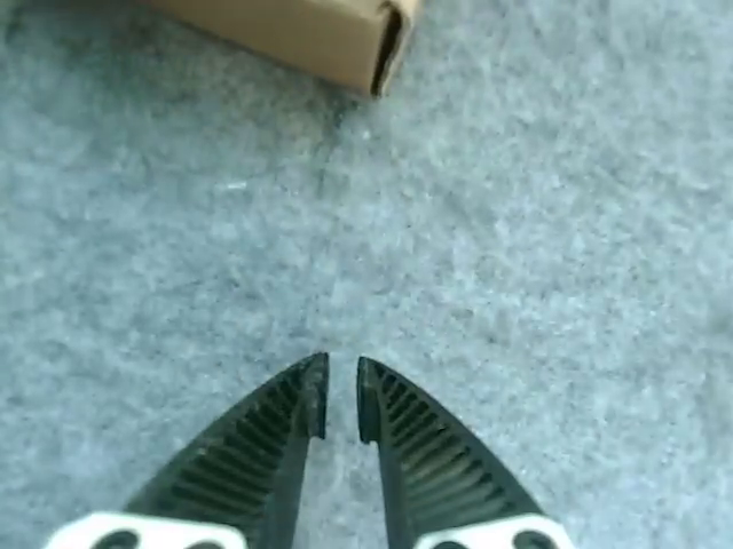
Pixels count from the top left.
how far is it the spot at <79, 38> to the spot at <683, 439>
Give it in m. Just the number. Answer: 0.19
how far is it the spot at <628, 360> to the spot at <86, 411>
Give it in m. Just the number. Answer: 0.14
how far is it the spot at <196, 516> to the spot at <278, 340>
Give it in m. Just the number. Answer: 0.05
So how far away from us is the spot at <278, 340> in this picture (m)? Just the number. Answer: 0.13
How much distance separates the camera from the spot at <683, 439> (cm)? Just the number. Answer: 14
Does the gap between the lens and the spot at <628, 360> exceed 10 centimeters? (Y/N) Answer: Y.
